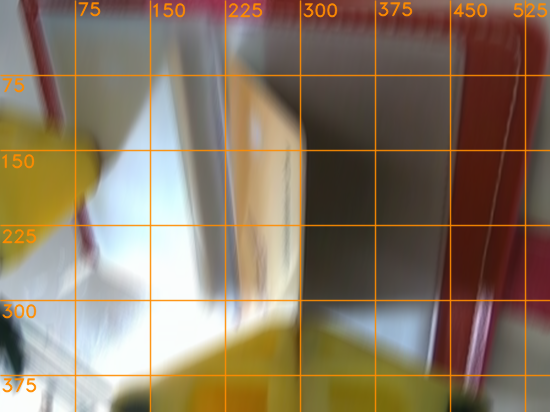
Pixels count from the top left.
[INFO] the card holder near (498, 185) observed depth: 8.7 cm
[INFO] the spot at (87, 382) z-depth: 29.7 cm
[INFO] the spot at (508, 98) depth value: 8.2 cm
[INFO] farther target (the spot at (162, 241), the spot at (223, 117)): the spot at (162, 241)
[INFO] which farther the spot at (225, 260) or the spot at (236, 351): the spot at (225, 260)
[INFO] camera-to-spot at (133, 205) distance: 15.7 cm
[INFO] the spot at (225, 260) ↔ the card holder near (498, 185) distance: 8.4 cm
